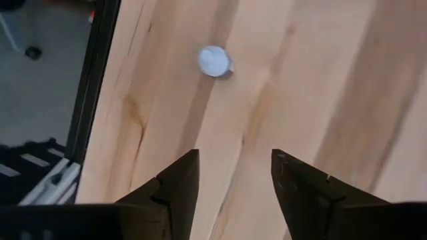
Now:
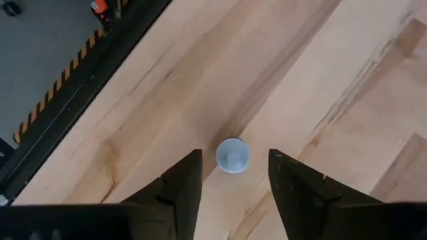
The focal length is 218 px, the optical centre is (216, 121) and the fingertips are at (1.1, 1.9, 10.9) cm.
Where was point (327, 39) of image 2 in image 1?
out of view
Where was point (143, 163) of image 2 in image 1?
[157, 103]
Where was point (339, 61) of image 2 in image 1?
out of view
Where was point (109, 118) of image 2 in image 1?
[120, 82]
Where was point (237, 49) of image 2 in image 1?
out of view
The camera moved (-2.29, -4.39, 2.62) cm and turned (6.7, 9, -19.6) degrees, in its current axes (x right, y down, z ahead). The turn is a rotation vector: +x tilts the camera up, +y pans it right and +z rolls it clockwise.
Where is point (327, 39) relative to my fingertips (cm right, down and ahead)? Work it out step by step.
Match in image 1: out of view, so can't triangulate
Depth by eye ≈ 15.3 cm
Right of the camera = (x − centre x) × depth / focal length = (327 − 216) × 15.3 / 218 = 7.8 cm
Down from the camera = (y − centre y) × depth / focal length = (39 − 121) × 15.3 / 218 = -5.8 cm
From the fingertips = (right, down, depth) − fingertips = (7.8, -5.8, 15.3) − (1.1, 1.9, 10.9) = (6.7, -7.7, 4.4) cm
Between the fingers? no
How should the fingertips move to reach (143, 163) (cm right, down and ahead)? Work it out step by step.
Match in image 1: (157, 103)
Lens distortion: small
Corrected for the turn = (157, 103) rotated by (-6.7, -9, 19.6) degrees = (125, 102)
Shift in y = 102 − 163 = -61 px
Pixels from centre = 102 − 121 = -19 px
Depth = (focal length × move down − pixels from centre × move ahead) / shift = (218 × (-4.39) − (-19) × 2.62) / (-61) = (-957.02 − (-49.78)) / (-61) = -907.24 / (-61) = 14.9 cm
Right of the camera = (x − centre x) × depth / focal length = (143 − 216) × 14.9 / 218 = -5.0 cm
Down from the camera = (y − centre y) × depth / focal length = (163 − 121) × 14.9 / 218 = 2.9 cm
From the fingertips = (right, down, depth) − fingertips = (-5.0, 2.9, 14.9) − (1.1, 1.9, 10.9) = (-6.1, 1.0, 4.0) cm
Between the fingers? no
